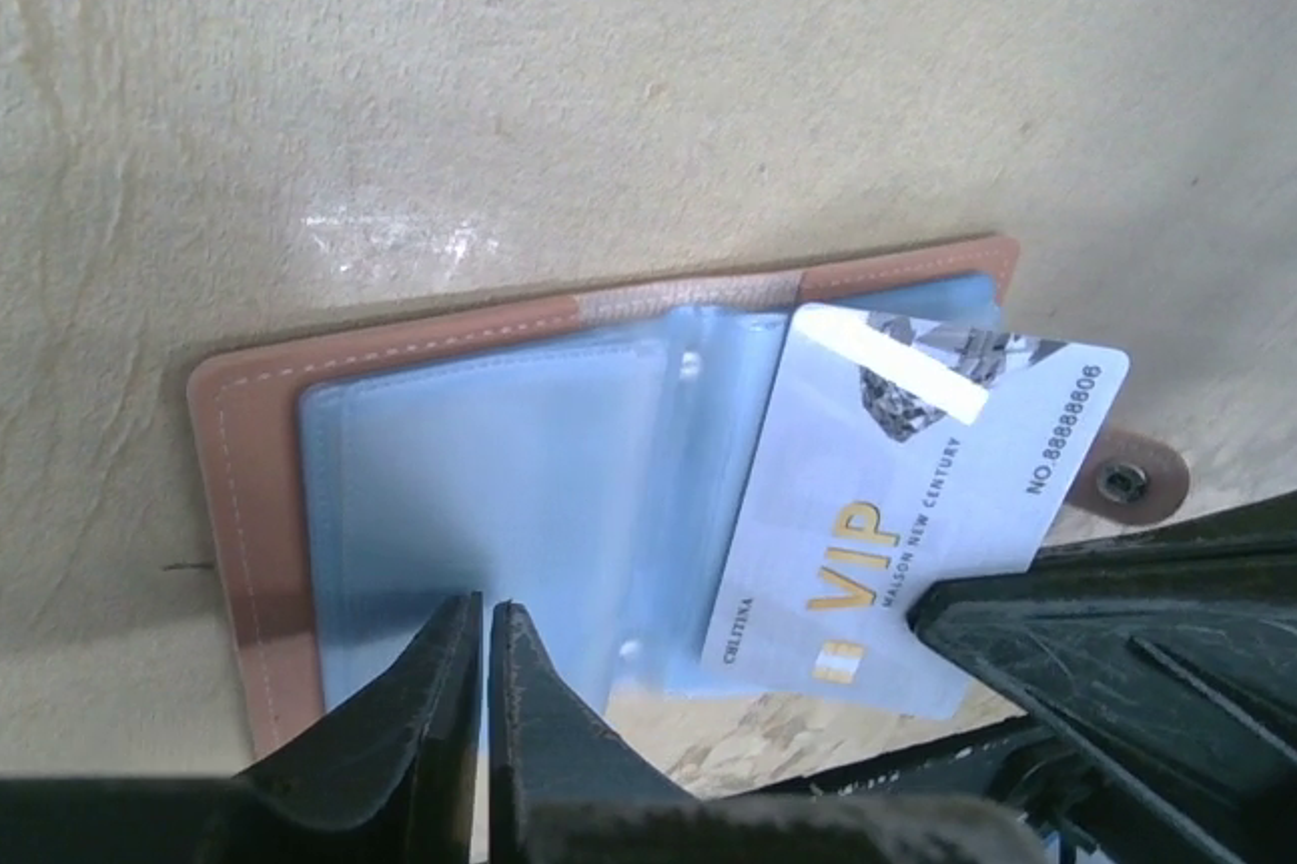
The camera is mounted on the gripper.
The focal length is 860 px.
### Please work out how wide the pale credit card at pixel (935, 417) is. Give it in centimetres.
About 5.4 centimetres across.

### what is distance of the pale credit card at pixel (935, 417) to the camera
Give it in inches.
Maybe 6.0 inches.

